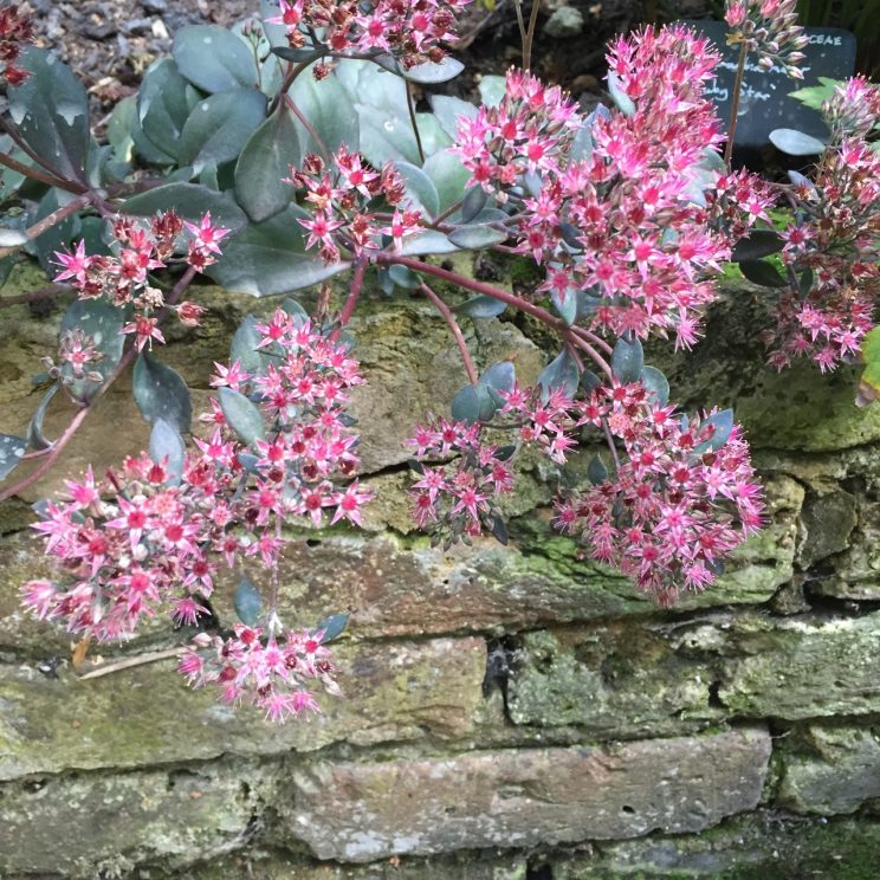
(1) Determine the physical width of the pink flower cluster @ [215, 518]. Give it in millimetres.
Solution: Just about 85 millimeters.
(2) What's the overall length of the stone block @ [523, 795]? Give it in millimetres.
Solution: It's about 196 millimeters long.
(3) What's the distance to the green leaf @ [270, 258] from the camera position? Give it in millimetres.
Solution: Roughly 423 millimeters.
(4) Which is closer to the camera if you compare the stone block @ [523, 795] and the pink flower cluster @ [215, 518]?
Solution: It's the pink flower cluster.
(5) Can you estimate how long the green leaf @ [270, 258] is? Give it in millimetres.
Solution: Around 44 millimeters long.
